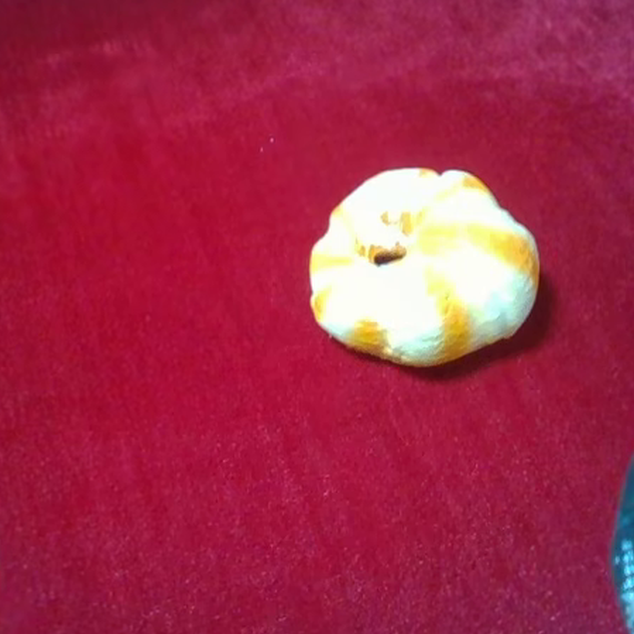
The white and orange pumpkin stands 5 cm high.
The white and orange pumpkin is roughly 11 cm across.
